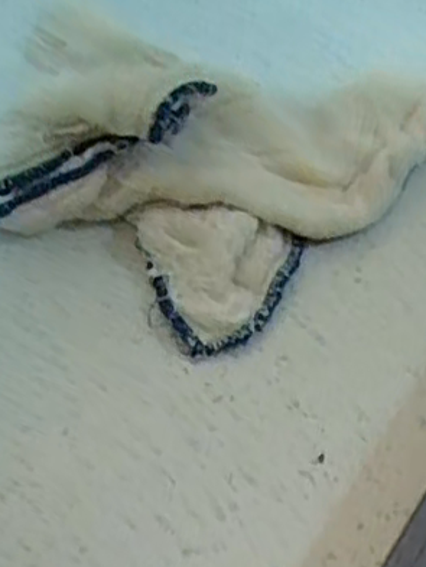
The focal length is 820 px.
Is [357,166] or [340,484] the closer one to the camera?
[340,484]

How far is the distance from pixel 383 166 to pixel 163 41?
13.4cm

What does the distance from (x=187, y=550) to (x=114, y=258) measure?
0.12 meters

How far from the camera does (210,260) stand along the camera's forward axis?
0.985ft

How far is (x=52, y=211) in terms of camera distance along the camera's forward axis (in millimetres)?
308

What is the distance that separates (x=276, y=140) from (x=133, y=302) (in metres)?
0.09

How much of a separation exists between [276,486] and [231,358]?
0.05m

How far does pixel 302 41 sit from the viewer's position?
0.41 m

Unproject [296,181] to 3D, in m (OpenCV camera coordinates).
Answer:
(0.033, -0.039, 0.327)

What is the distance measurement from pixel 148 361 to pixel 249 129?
0.10 meters

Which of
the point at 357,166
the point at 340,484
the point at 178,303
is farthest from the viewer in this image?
the point at 357,166

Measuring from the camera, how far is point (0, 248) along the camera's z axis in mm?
319

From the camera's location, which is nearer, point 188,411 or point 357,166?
point 188,411

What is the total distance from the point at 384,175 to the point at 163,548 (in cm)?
17.0

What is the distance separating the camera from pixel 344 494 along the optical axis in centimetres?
26.4

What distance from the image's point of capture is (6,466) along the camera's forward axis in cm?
26.4

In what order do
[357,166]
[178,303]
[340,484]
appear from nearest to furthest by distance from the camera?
[340,484], [178,303], [357,166]

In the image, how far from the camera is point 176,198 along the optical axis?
31.6 centimetres

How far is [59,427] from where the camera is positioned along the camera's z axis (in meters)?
0.27

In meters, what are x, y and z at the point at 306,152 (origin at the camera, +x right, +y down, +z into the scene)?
(0.037, -0.050, 0.333)

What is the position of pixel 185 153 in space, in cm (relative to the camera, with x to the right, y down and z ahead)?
(-1.0, -4.8, 32.4)

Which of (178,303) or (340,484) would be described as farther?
(178,303)

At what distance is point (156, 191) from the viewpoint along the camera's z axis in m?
0.32
